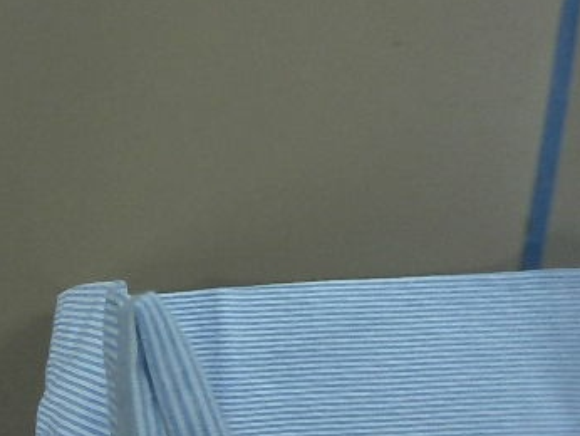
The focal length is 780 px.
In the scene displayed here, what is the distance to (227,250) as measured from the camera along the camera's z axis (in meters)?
0.368

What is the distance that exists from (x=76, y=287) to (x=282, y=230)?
0.100 m

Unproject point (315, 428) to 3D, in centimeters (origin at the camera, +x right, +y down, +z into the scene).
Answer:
(1.1, 9.3, 35.9)

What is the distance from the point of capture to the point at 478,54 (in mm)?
412

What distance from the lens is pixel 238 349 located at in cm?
35.9

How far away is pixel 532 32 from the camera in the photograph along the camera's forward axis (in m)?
0.420

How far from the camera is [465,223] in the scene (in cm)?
39.2

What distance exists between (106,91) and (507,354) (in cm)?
22.6

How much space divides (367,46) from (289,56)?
0.137 ft

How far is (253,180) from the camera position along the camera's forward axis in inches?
14.84

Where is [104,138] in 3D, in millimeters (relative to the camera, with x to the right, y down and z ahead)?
(-89, -38, 367)

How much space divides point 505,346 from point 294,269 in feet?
0.340

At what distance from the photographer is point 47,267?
35.0 cm

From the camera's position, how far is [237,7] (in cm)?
39.3

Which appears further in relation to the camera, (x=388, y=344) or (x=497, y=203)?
(x=497, y=203)

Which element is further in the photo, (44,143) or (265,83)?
(265,83)

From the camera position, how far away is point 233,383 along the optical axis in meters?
0.355

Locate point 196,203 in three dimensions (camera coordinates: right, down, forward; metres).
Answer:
(-0.044, -0.007, 0.369)

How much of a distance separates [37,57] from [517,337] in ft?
0.868

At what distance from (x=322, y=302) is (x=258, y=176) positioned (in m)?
0.066
